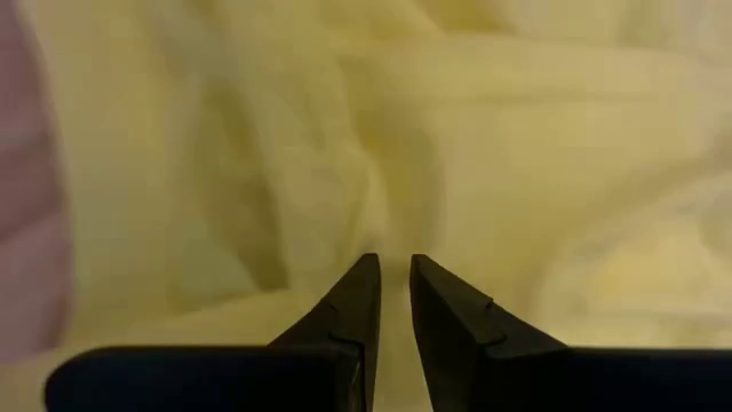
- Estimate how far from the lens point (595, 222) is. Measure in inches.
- Around 5.3 inches.
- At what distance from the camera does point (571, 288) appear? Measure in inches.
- Around 5.3 inches.
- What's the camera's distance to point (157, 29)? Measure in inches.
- Around 4.2 inches.
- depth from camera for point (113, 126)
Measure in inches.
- Around 4.2 inches.
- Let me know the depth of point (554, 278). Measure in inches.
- Around 5.2 inches.
